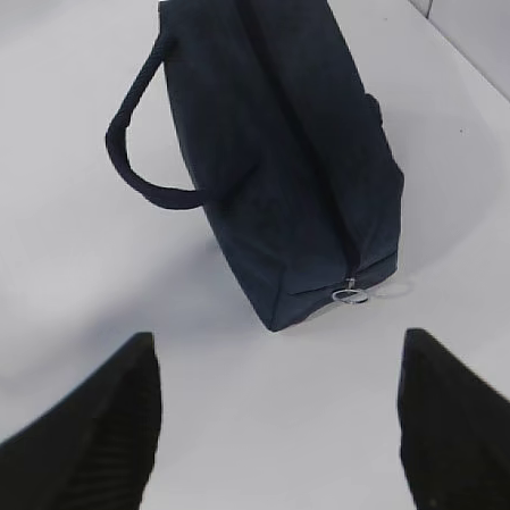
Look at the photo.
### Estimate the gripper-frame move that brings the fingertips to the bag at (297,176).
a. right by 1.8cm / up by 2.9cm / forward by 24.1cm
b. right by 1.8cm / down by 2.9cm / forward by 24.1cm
b. right by 1.8cm / down by 2.9cm / forward by 24.1cm

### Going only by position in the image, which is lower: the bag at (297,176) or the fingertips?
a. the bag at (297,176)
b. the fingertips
b. the fingertips

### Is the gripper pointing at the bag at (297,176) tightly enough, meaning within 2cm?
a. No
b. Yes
a. No

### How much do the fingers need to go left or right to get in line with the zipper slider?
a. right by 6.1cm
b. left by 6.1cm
a. right by 6.1cm

